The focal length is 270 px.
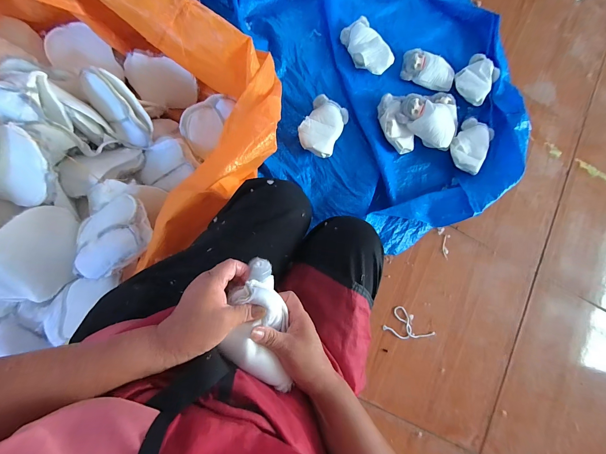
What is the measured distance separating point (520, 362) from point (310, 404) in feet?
2.789

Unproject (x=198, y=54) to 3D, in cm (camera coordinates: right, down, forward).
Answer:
(-23.0, -38.2, 59.8)

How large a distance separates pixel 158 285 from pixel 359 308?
0.295m

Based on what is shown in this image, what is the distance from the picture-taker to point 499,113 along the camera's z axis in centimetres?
87.7

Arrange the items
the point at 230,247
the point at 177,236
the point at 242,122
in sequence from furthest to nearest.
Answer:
the point at 242,122, the point at 177,236, the point at 230,247

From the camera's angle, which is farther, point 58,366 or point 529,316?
point 529,316

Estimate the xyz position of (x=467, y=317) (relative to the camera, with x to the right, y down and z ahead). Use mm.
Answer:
(516, 283, 848)

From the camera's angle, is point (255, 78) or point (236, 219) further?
point (255, 78)

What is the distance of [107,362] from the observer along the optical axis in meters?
0.260

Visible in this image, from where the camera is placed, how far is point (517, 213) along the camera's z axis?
905mm

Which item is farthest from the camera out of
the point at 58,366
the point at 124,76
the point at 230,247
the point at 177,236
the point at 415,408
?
the point at 415,408

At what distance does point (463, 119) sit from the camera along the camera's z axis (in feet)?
2.996

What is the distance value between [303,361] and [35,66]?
32.30 inches

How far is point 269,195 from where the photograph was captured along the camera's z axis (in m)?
0.435

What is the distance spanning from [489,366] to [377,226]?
0.566m

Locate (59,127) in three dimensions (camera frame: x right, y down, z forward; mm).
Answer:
(-476, -194, 528)

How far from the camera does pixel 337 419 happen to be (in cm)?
33.2

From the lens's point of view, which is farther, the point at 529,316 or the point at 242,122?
the point at 529,316

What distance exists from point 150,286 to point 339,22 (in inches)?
37.23

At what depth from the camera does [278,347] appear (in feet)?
1.096

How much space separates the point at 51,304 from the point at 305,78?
0.854 metres

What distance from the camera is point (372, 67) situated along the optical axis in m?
0.842

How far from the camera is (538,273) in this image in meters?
0.904
